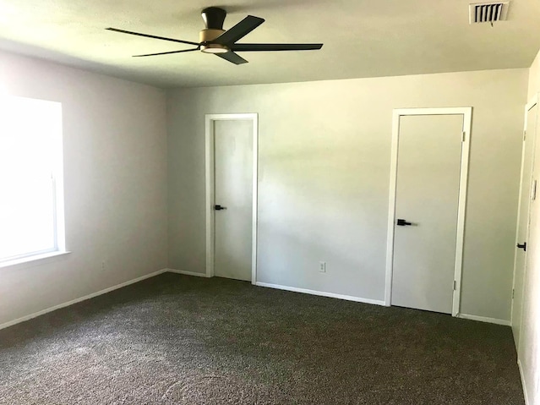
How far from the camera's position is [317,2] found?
7.63 ft

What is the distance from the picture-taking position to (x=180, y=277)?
17.8ft

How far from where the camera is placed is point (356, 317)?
4.13 meters

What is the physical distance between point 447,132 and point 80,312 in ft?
12.9

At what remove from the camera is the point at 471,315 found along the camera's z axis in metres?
4.13

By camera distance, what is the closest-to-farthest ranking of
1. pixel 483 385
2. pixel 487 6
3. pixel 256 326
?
pixel 487 6, pixel 483 385, pixel 256 326

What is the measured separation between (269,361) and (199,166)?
113 inches

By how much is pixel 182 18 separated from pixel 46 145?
7.72 ft

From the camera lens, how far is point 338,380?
2918 millimetres

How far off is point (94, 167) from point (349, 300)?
10.1 ft

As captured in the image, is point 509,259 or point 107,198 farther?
point 107,198

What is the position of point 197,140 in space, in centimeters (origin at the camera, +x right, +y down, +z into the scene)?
(-91, -77, 536)

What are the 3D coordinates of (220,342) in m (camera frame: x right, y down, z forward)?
(-0.41, 1.14, 3.52)

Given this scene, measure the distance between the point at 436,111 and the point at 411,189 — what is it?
0.79 meters

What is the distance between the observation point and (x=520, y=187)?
12.6 feet

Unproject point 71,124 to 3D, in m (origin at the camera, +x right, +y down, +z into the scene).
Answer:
(-1.98, -0.78, 4.28)

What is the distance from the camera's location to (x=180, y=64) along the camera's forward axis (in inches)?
155

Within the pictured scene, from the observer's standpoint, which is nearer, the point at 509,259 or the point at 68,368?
the point at 68,368

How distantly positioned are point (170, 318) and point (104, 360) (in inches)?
36.1

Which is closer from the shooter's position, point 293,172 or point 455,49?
point 455,49

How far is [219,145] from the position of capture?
209 inches

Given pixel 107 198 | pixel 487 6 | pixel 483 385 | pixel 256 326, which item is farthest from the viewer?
pixel 107 198

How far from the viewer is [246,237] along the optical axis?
17.3 feet
